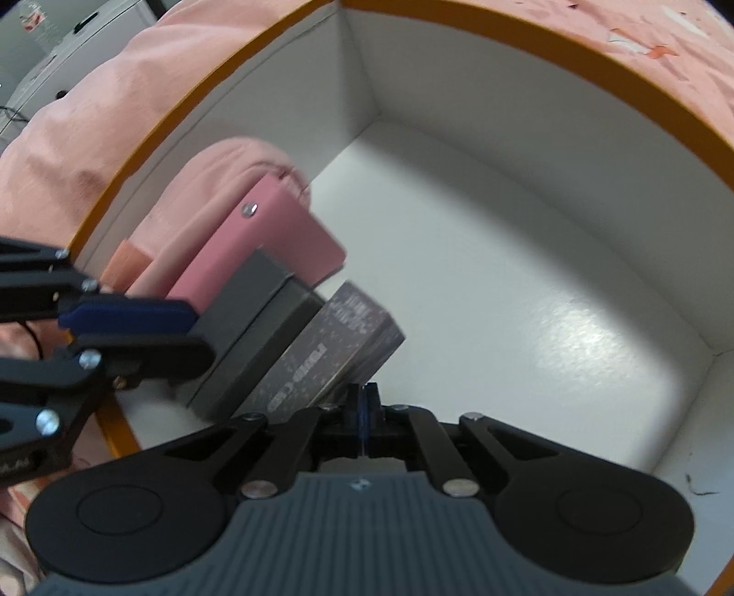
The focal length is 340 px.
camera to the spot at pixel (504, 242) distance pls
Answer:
About 18.6 centimetres.
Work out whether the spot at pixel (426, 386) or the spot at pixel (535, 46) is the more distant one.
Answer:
The spot at pixel (426, 386).
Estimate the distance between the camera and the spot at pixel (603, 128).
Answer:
About 9.9 centimetres.
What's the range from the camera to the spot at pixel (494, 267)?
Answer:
About 18.5 centimetres.
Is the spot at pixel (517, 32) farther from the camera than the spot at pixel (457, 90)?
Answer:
No.
